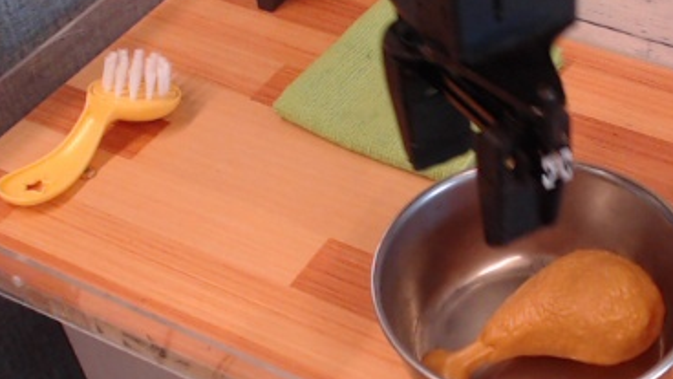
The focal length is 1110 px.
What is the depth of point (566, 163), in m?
0.34
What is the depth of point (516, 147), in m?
0.34
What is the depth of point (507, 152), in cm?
34.1
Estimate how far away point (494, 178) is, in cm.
35.0
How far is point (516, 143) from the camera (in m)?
0.34
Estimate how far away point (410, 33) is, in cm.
38.8
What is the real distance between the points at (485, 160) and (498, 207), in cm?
1.7
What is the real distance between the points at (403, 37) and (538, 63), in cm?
6.7
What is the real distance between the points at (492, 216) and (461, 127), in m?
0.06
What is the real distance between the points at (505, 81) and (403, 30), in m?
0.07
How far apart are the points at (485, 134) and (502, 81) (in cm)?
1.9
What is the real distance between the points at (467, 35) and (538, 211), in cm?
6.8
